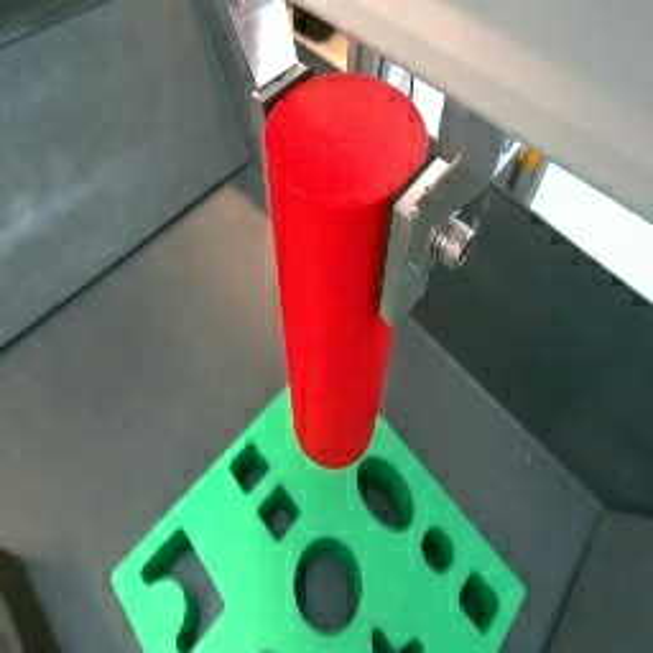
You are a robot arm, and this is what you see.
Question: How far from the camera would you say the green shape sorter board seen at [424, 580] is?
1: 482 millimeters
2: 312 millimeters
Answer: 2: 312 millimeters

